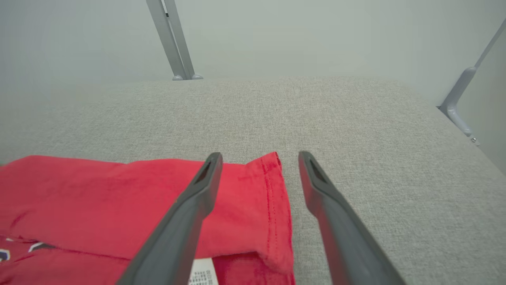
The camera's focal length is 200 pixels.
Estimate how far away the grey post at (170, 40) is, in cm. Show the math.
Real span ≈ 8.0 cm
Edge pixels: (161, 44), (184, 35)
Span in the image = sqrt((184 - 161)^2 + (44 - 35)^2) = 25 px
Depth = focal length * real span / span in the image = 200 * 8.0 / 25 = 64.0 cm
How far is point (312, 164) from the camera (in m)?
0.09
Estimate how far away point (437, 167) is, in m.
0.20
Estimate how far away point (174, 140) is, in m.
0.24
